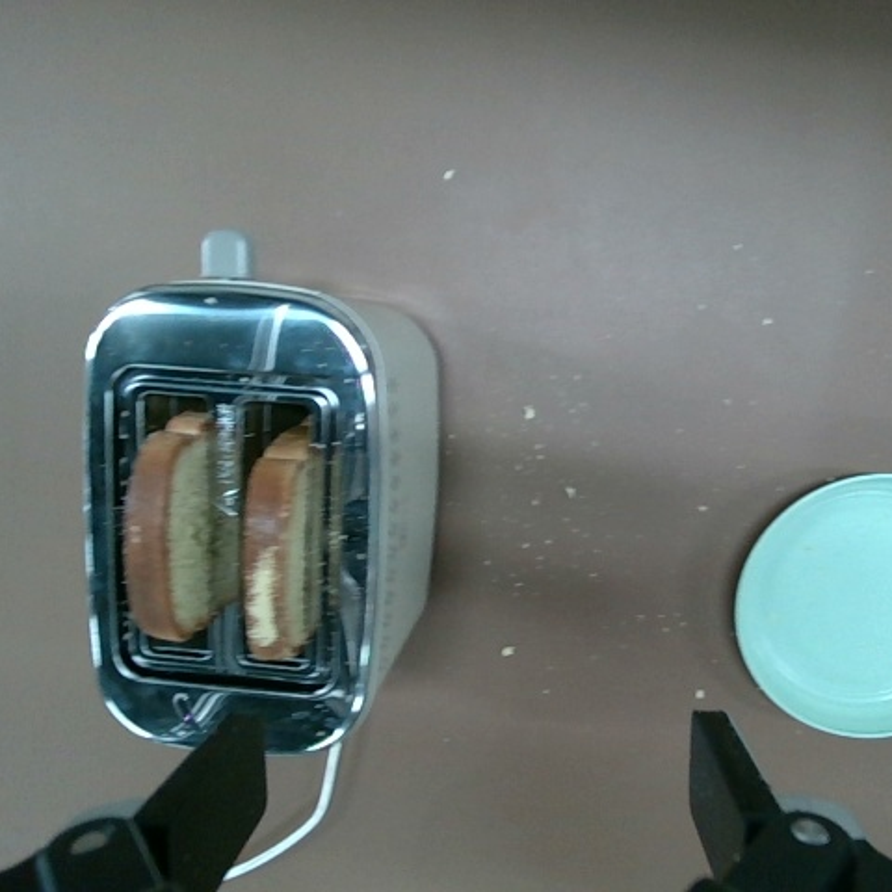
(1) What left/right and up/down correction puts the slice at 168,506 dead ahead of the jaws (centimetres)? Answer in JSON. Use signs: + is right and up.
Solution: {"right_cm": -14.9, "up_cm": 2.5}
(2) Does the toaster lie left or right of the jaws? Answer in JSON.
Solution: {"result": "left"}
(3) Along the hand's up/down axis, how far is the toaster from the gripper's pointing line (centimetres)? Answer in JSON. Use signs: + is up.
Solution: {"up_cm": 9.3}
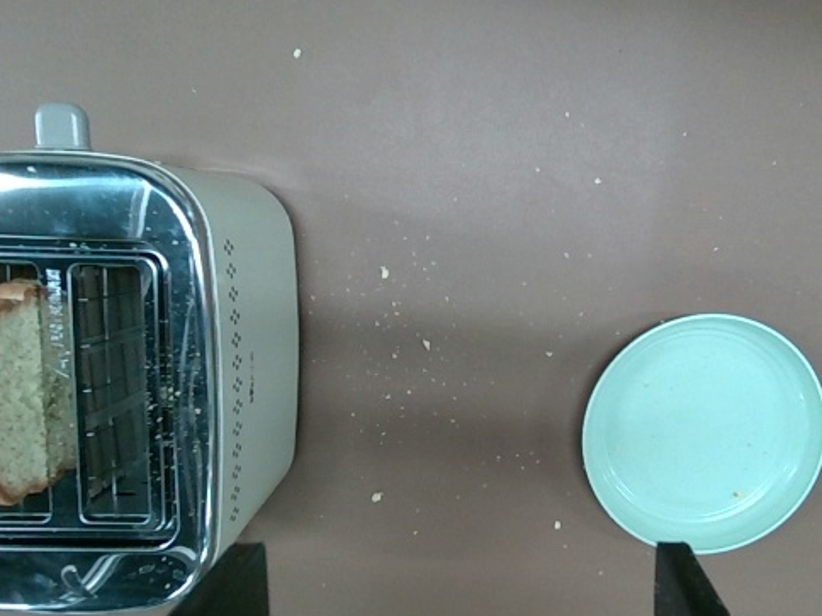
(4) What left/right and up/down correction puts the toaster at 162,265 dead ahead of the jaws (centimetres)? Answer in JSON. Use signs: + is right and up.
Solution: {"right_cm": -16.3, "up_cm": 6.9}
(5) Does the bread slice at 11,457 lie left or right of the jaws? Answer in JSON.
Solution: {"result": "left"}
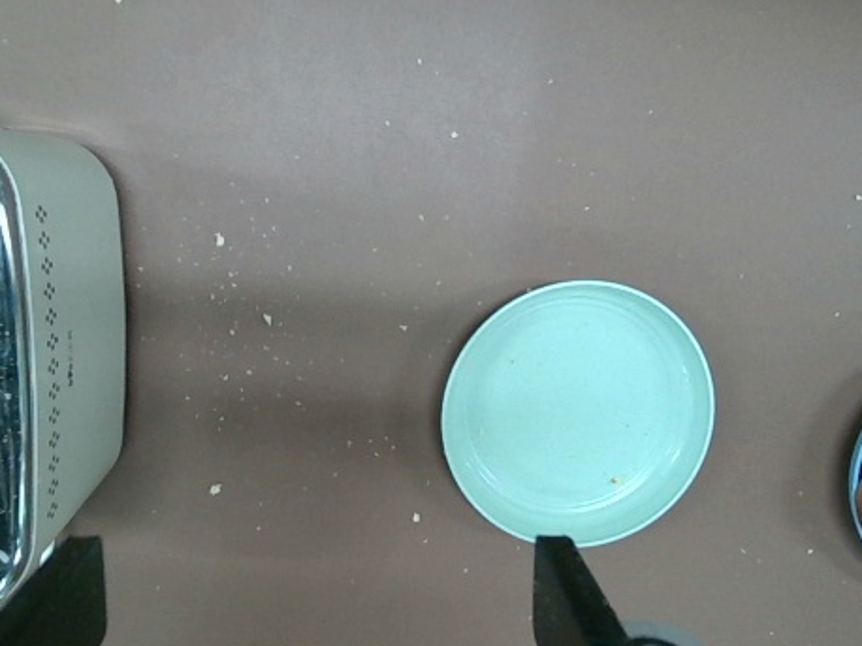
(6) Does the blue plate at 576,409 lie left or right of the jaws? Answer in JSON.
Solution: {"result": "right"}
